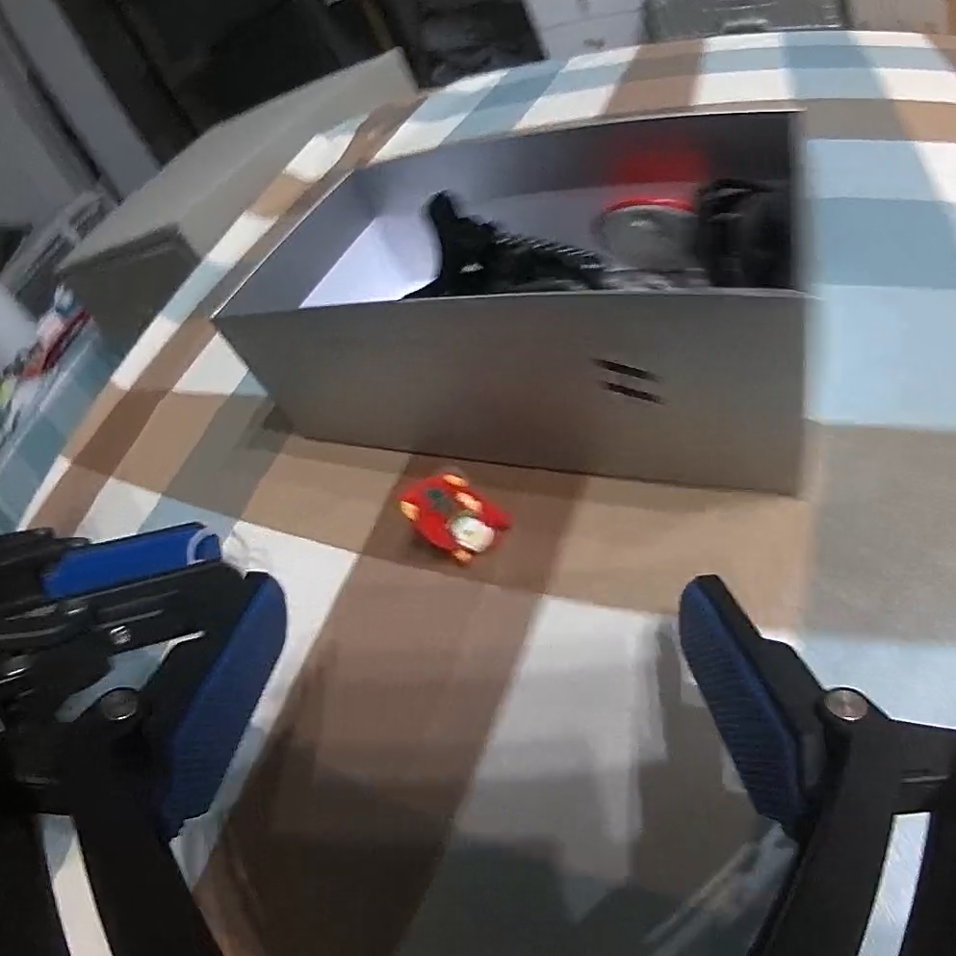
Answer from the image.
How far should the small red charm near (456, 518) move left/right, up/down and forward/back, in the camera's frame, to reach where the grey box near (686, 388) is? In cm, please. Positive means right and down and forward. (5.2, -3.3, -3.2)
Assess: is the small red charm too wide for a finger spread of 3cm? Nope.
